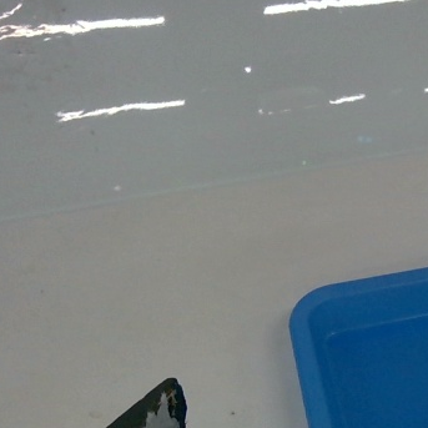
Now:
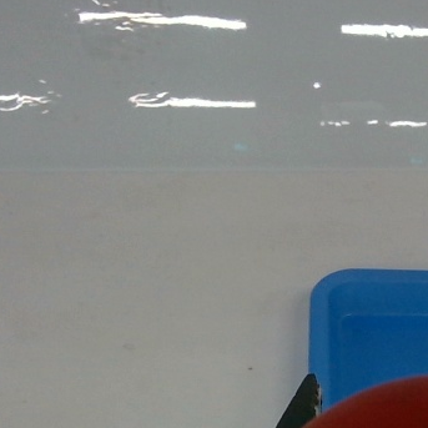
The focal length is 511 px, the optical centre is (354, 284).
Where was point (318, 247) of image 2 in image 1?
[285, 260]
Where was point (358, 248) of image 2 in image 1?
[327, 254]
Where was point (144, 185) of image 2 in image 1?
[82, 223]
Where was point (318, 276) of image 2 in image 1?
[293, 298]
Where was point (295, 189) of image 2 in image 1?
[247, 199]
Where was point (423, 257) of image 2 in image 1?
[396, 251]
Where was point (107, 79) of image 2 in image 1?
[16, 113]
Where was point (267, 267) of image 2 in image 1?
[236, 293]
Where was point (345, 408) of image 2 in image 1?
on the gripper
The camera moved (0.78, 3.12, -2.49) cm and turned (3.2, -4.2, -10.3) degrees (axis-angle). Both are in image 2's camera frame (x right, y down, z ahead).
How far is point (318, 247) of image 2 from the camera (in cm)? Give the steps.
Same point in image 1: (285, 260)
Lens distortion: small
Corrected for the turn = (285, 260) rotated by (-3.2, 4.2, 10.3) degrees = (326, 280)
Disparity in y = 280 - 247 = 33 px
Pixels from centre = 280 - 284 = -4 px
Depth = (focal length × move down - pixels from centre × move ahead) / disparity = (511 × 3.12 - (-4) × (-2.49)) / 33 = (1594.32 - 9.96) / 33 = 1584.36 / 33 = 48.0 cm
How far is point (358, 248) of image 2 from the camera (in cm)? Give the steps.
Same point in image 1: (327, 254)
Lens distortion: small
Corrected for the turn = (327, 254) rotated by (-3.2, 4.2, 10.3) degrees = (368, 281)
Disparity in y = 281 - 248 = 33 px
Pixels from centre = 281 - 284 = -3 px
Depth = (focal length × move down - pixels from centre × move ahead) / disparity = (511 × 3.12 - (-3) × (-2.49)) / 33 = (1594.32 - 7.47) / 33 = 1586.85 / 33 = 48.1 cm
